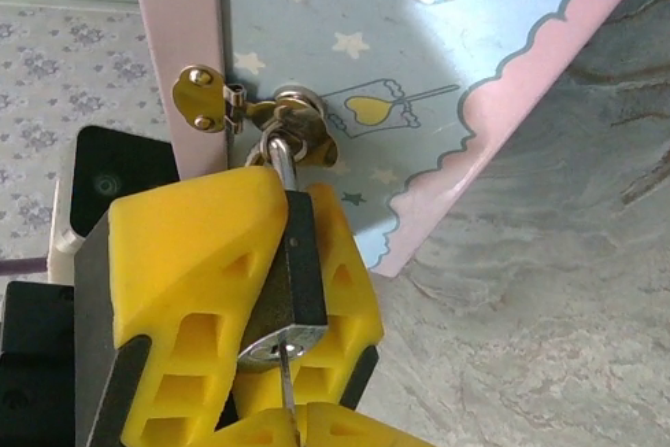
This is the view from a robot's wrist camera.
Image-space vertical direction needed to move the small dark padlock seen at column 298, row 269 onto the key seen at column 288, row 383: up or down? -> Down.
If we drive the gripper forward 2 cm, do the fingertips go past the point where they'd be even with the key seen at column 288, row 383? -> Yes.
